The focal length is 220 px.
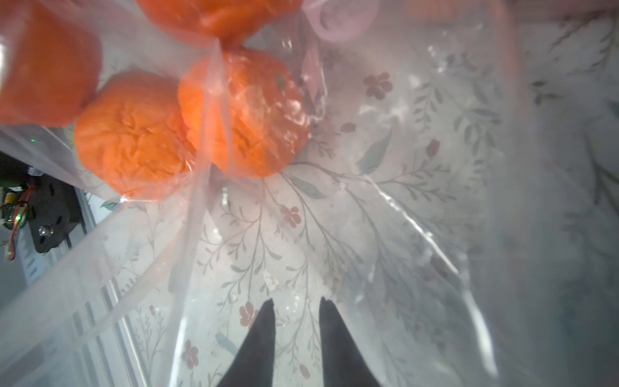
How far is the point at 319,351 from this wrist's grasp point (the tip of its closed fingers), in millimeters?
62

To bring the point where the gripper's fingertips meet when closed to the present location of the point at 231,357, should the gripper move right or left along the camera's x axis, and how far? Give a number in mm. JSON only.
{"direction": "left", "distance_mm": 50}

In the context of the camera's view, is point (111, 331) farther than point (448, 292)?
Yes

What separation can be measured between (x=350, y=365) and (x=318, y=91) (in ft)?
0.454

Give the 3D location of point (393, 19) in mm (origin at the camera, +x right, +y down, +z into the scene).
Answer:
(58, -98, 134)

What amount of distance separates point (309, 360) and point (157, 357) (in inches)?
5.29

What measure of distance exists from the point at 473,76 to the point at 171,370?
0.930ft

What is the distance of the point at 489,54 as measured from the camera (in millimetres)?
116

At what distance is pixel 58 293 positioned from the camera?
0.229 m

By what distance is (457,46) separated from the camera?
0.398ft

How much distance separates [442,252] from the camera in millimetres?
118

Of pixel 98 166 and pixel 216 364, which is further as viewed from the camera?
pixel 216 364

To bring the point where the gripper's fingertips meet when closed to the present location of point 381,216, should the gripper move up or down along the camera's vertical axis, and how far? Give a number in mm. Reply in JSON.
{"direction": "up", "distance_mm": 36}

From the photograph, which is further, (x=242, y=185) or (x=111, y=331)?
(x=111, y=331)

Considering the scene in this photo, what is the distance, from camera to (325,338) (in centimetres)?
8.1

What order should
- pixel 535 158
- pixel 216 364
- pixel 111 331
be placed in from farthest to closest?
pixel 111 331 → pixel 216 364 → pixel 535 158

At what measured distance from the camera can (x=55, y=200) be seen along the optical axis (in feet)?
0.742

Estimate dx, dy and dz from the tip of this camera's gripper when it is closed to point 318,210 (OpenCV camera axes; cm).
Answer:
(1.1, -3.8, 4.7)

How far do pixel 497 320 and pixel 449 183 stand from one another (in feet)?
0.221

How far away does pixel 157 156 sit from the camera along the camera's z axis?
5.01 inches

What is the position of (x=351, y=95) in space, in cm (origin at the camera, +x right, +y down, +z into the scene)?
(3.3, -5.7, 13.9)

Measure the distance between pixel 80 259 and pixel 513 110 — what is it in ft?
1.206

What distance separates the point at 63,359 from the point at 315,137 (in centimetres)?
32.4

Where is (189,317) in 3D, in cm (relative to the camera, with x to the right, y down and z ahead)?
(-8.8, 9.4, 17.2)

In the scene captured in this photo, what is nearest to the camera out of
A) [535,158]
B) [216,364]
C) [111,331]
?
[535,158]

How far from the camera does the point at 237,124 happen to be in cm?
11.4

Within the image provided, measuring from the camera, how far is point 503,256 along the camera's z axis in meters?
0.109
